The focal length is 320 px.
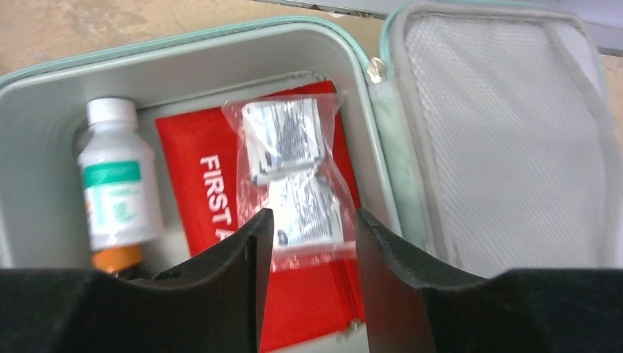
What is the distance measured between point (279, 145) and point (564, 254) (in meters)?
0.215

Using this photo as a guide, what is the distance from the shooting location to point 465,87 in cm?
19.9

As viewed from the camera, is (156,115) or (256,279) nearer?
(256,279)

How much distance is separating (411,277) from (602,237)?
262 millimetres

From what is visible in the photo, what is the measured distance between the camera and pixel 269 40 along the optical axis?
0.192m

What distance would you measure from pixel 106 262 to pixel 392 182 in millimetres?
194

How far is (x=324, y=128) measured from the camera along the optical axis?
0.225 m

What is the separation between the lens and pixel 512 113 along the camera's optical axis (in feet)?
0.702

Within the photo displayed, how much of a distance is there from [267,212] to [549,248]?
0.654 ft

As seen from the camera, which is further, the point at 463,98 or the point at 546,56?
the point at 546,56

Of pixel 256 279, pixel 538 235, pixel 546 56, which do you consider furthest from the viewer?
pixel 546 56

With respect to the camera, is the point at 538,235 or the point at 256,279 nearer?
the point at 256,279

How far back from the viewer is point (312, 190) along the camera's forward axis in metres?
0.230

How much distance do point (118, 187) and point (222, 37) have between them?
116 millimetres

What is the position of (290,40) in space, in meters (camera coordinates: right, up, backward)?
(-0.017, 0.088, -0.198)

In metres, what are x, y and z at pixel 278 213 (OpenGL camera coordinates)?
(-0.028, -0.022, -0.224)

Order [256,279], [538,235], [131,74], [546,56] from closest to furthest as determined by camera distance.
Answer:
1. [256,279]
2. [131,74]
3. [538,235]
4. [546,56]

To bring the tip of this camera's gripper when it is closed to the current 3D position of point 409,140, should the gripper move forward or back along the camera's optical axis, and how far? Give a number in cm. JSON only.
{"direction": "forward", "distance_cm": 3.2}

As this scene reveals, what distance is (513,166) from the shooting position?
20.8 centimetres

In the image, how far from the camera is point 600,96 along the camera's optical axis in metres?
0.235

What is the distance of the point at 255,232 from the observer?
0.109m

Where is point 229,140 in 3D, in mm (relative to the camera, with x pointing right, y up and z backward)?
(-64, 31, -234)

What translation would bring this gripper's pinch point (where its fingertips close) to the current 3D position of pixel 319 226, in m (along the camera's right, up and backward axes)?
(0.003, -0.017, -0.080)

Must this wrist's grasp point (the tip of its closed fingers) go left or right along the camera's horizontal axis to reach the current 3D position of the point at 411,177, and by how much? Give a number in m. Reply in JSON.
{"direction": "right", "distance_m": 0.055}

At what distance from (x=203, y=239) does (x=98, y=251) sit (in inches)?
2.63

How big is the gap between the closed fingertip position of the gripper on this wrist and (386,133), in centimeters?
7.1

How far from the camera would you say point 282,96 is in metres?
0.224
